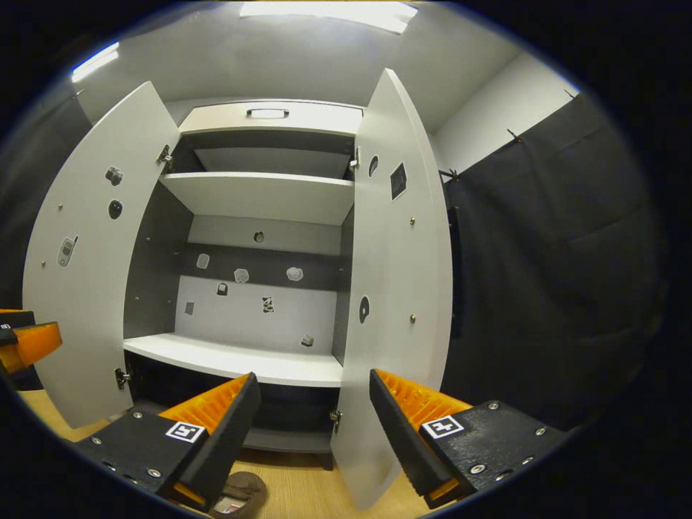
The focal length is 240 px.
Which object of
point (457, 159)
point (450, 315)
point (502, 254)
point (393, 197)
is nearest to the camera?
point (450, 315)

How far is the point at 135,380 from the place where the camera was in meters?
0.284

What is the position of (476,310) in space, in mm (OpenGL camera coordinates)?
(572, -238, -856)

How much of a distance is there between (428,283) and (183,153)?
0.691 m

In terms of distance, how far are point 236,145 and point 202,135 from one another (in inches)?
4.28

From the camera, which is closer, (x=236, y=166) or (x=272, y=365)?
(x=272, y=365)

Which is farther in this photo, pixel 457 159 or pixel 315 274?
pixel 457 159

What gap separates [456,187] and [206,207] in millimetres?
1182

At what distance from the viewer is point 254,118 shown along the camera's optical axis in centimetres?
45.6

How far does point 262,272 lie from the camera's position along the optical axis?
25.95 inches

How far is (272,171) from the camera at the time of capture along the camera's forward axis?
2.262 ft

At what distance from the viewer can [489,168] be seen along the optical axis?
869 millimetres

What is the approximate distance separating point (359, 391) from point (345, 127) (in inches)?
24.67

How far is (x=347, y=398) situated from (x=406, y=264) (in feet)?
0.857

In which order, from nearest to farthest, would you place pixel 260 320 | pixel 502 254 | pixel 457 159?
pixel 260 320
pixel 502 254
pixel 457 159

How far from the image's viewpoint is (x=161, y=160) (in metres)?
0.365

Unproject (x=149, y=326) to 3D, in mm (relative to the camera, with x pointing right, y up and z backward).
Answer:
(-505, -200, -410)

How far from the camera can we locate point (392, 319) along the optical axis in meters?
0.226

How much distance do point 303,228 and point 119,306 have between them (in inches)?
23.11

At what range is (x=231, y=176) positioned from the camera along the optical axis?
0.445m

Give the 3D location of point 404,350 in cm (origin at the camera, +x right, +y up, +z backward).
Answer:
(5.5, -9.1, -18.7)

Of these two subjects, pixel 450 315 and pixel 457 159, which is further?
pixel 457 159

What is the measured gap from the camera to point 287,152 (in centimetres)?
58.4
